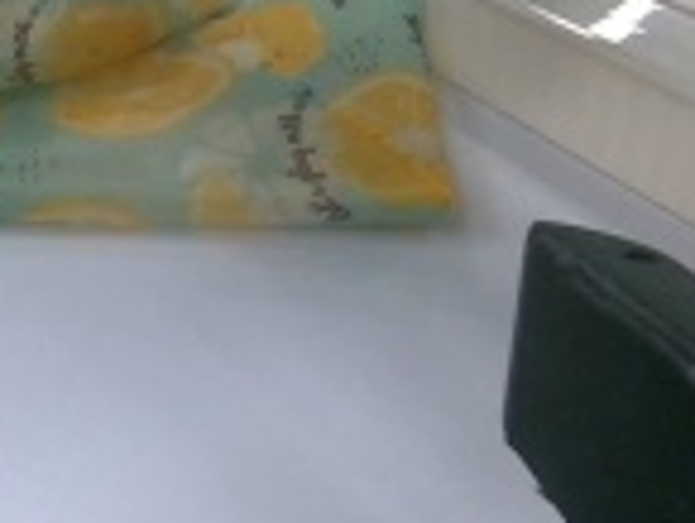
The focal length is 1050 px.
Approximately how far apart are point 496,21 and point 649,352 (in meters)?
0.190

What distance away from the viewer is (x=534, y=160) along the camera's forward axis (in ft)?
0.897

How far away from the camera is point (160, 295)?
0.801 ft

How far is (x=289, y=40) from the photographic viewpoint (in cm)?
28.5

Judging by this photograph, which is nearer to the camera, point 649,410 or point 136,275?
point 649,410

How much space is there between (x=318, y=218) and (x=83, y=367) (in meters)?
0.066

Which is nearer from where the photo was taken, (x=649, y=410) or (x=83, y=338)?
(x=649, y=410)

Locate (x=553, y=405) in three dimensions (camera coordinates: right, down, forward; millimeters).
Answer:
(18, 13, 101)

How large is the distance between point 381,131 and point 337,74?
2.5 cm

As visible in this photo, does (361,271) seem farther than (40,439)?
Yes

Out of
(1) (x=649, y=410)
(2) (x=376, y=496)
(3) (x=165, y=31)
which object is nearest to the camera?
(1) (x=649, y=410)

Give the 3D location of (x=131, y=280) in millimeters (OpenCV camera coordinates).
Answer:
(-52, 5, 247)

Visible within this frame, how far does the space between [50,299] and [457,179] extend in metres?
0.105

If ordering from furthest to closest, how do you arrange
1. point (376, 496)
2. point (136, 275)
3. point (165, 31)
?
point (165, 31) → point (136, 275) → point (376, 496)

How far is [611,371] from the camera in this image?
0.093m

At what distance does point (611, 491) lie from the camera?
95 mm

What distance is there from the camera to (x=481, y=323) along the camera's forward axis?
23.9 cm

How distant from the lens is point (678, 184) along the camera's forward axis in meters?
0.250

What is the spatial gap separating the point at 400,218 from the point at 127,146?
0.226 ft

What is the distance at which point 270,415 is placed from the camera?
22.2 centimetres

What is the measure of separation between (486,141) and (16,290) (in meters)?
0.124

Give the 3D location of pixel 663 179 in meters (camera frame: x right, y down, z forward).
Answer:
(0.067, -0.018, 0.252)

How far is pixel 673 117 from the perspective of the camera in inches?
9.52
